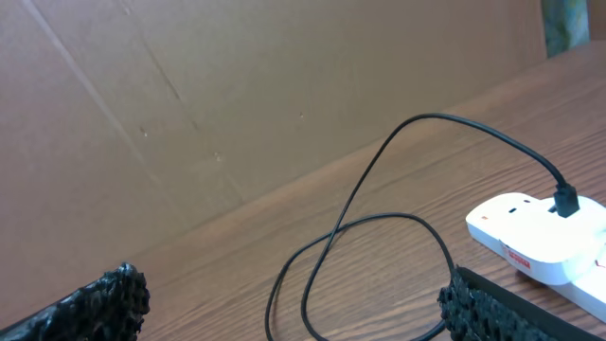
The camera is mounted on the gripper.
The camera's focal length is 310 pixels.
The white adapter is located 217mm from the end effector's fingertips.
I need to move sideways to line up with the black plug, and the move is 192mm to the right.
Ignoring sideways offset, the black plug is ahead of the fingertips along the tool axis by 123mm.
